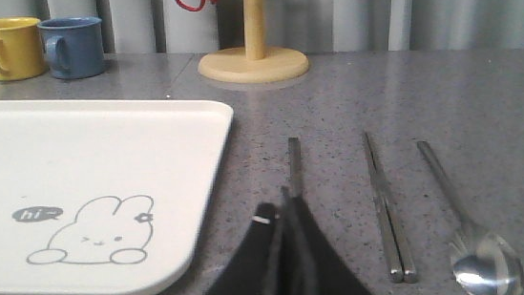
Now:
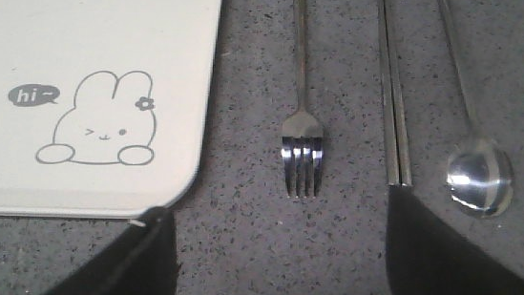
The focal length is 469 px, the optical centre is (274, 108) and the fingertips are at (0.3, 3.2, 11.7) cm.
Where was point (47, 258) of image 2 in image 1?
out of view
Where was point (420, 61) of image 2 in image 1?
[409, 186]
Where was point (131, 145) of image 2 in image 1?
[125, 248]
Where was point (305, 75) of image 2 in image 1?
[300, 194]
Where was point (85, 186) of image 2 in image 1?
[71, 281]
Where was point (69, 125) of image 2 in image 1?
[66, 235]
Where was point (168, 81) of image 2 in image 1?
[168, 201]
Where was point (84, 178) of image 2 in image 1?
[72, 275]
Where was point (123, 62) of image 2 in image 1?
[128, 190]
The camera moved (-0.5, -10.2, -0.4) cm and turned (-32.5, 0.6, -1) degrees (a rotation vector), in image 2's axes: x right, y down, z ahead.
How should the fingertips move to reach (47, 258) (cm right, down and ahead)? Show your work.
In image 1: out of view, so can't triangulate
Depth ≈ 24.1 cm
Right of the camera = (x − centre x) × depth ÷ focal length = (47 − 274) × 24.1 ÷ 469 = -11.7 cm
Down from the camera = (y − centre y) × depth ÷ focal length = (258 − 108) × 24.1 ÷ 469 = 7.7 cm
From the fingertips = (right, down, depth) − fingertips = (-11.7, 7.7, 24.1) − (0.3, 3.2, 11.7) = (-12.0, 4.5, 12.4) cm
If I closed now, would that point be between the fingertips? no
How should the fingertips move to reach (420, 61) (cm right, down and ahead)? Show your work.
In image 1: (409, 186)
Lens distortion: small
With the camera's turn undone = (409, 186) rotated by (32.5, -0.6, 1) degrees = (414, -89)
Shift in y = -89 − 61 = -150 px
Pixels from centre = -89 − 108 = -197 px
Depth = (focal length × move down − pixels from centre × move ahead) ÷ shift = (469 × (-10.2) − (-197) × (-0.4)) ÷ (-150) = (-4783.8 − 78.8) ÷ (-150) = -4862.6 ÷ (-150) = 32.4 cm
Right of the camera = (x − centre x) × depth ÷ focal length = (420 − 274) × 32.4 ÷ 469 = 10.1 cm
Down from the camera = (y − centre y) × depth ÷ focal length = (61 − 108) × 32.4 ÷ 469 = -3.2 cm
From the fingertips = (right, down, depth) − fingertips = (10.1, -3.2, 32.4) − (0.3, 3.2, 11.7) = (9.8, -6.4, 20.7) cm
If I closed now, would that point be between the fingertips? no
